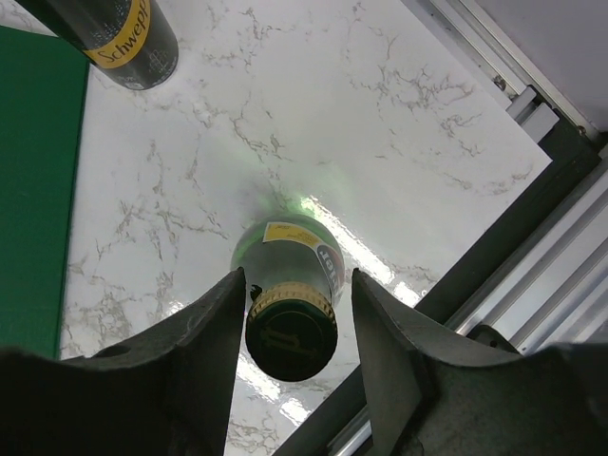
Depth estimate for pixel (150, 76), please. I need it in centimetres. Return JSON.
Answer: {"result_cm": 25}
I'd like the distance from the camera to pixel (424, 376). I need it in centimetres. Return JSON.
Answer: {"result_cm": 6}
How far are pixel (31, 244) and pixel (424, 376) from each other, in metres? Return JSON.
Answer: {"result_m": 0.30}
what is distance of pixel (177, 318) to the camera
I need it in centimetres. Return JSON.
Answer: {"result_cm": 10}
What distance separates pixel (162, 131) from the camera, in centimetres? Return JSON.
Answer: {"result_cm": 28}
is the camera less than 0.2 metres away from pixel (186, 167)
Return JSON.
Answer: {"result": false}
